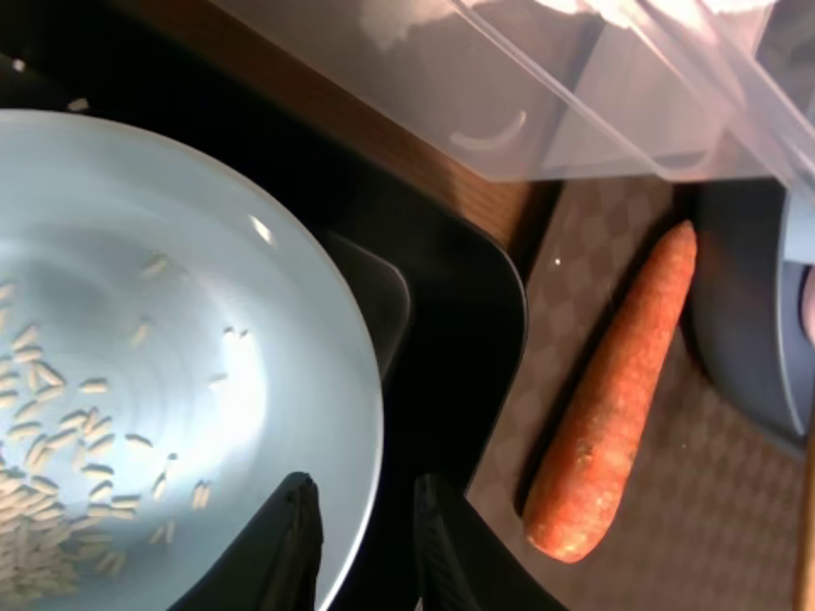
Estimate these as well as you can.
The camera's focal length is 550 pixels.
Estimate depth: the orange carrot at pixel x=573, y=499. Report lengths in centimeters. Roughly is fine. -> 18
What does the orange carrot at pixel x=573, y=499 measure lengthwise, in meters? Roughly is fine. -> 0.13
